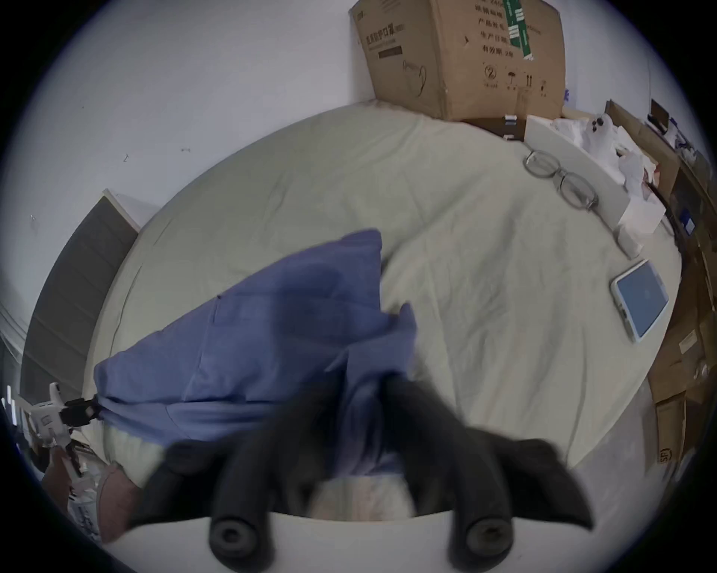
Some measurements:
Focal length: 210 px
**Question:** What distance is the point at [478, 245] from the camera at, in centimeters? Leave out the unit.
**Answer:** 18.0

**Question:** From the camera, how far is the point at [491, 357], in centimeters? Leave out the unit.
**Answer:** 12.9

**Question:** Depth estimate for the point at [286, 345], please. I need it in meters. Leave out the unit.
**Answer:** 0.157

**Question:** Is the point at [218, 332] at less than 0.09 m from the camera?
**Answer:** Nope

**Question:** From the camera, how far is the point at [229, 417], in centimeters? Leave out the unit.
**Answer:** 13.0

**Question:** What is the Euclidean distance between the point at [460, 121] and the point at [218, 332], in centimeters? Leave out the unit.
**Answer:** 63.7

